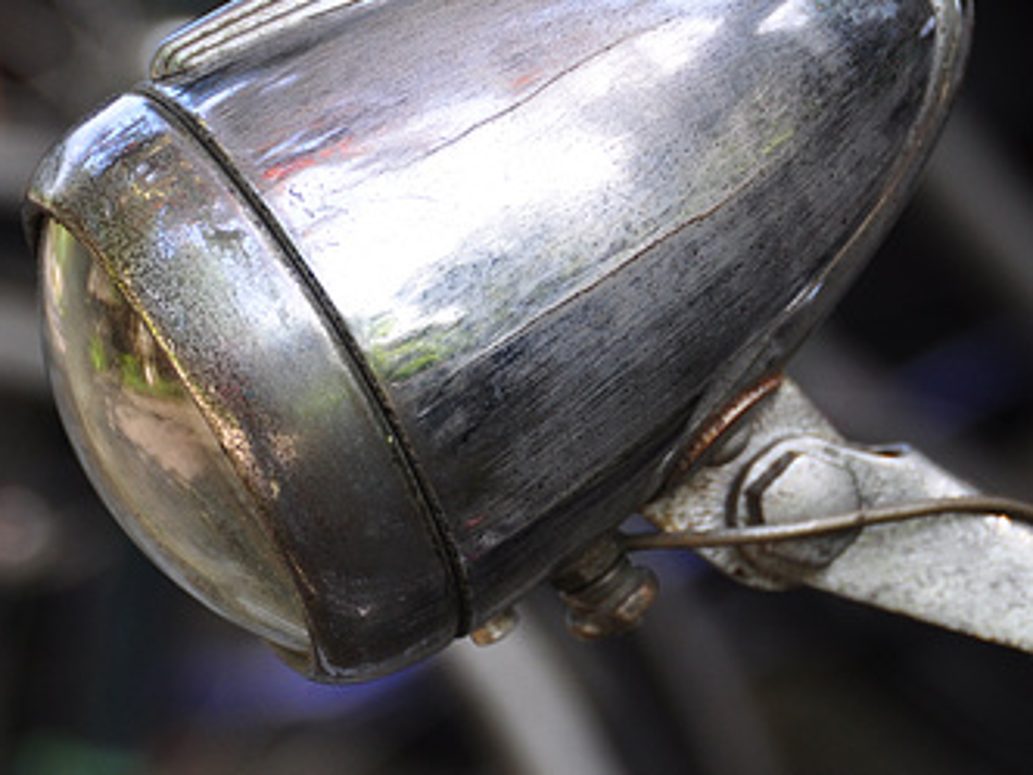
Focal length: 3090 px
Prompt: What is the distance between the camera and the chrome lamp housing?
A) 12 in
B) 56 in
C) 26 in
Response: A)

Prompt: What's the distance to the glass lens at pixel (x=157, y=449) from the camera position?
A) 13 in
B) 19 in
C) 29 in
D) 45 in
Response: A)

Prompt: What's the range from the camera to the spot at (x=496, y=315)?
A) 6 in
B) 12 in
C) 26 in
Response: B)

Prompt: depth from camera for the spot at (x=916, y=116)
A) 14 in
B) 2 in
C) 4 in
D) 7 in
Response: A)

